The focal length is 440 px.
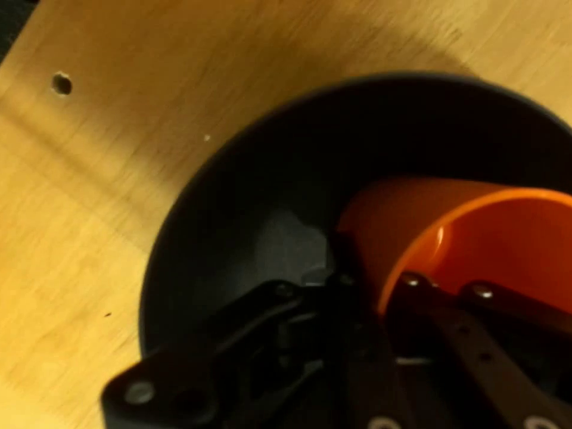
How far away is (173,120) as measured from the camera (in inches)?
7.95

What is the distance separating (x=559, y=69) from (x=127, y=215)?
209mm

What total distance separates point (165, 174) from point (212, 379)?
139mm

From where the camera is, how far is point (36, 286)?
0.758 ft

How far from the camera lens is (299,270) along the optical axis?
0.696 ft

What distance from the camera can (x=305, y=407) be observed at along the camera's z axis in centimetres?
8.4

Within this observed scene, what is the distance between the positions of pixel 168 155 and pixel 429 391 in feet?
0.52

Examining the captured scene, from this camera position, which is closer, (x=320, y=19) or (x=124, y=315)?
(x=320, y=19)

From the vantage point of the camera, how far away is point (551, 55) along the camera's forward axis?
19.1cm

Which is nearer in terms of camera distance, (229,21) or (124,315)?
(229,21)

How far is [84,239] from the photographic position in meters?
0.22

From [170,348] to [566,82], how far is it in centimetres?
19.7

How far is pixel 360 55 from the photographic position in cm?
19.2

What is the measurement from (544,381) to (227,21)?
17.2cm

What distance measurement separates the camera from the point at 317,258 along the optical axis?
213 millimetres

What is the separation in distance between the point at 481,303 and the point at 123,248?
17.2cm

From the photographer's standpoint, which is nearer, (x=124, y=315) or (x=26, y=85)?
(x=26, y=85)

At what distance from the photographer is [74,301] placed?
23.3cm

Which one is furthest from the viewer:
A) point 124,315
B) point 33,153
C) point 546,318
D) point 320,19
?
point 124,315

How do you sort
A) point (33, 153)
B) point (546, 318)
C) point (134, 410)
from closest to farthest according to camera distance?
point (134, 410) < point (546, 318) < point (33, 153)

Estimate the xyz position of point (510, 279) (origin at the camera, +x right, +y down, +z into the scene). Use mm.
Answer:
(93, 27, 184)

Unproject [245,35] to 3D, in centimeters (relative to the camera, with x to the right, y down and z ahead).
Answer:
(-1.8, -7.8, 19.0)

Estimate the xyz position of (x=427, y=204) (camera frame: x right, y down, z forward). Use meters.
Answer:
(0.044, -0.003, 0.138)
